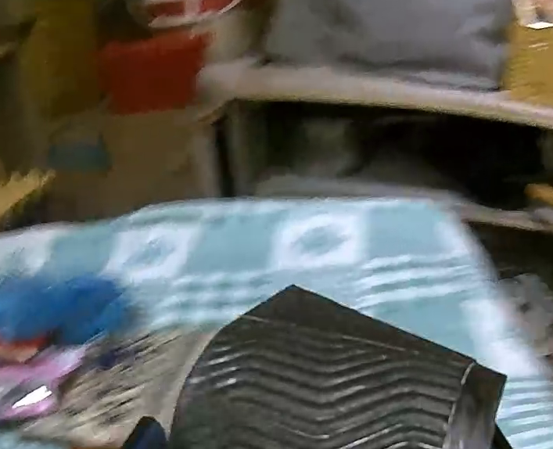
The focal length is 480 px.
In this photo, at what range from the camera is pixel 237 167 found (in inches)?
34.23

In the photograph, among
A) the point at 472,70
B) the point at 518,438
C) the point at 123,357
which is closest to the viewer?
the point at 518,438

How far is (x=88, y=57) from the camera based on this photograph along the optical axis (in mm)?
958

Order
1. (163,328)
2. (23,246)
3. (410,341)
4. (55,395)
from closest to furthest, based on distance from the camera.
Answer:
(410,341)
(55,395)
(163,328)
(23,246)

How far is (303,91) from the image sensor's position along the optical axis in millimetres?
758

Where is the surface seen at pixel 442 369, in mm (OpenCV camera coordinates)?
(36, 31, 96)

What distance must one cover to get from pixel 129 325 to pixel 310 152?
622 millimetres

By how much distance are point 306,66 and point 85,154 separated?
1.511ft

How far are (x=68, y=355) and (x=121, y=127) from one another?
56.2 cm

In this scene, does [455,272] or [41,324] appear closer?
[41,324]

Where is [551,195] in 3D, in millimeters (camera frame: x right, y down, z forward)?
(404, -53, 633)

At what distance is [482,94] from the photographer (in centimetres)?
71.5

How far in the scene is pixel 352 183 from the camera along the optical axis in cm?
90.3

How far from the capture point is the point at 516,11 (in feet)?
2.188

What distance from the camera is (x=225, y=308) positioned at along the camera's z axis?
0.369m

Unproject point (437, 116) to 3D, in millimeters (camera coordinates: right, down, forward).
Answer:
(304, -214, 875)

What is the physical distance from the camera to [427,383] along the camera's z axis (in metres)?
0.093

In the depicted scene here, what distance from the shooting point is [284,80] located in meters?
0.832

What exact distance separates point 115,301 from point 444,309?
0.801 feet

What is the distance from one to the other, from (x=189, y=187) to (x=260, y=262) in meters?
0.371

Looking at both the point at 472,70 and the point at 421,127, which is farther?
the point at 421,127

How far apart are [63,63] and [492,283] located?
89.4 centimetres

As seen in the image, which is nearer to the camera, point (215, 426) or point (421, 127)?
point (215, 426)
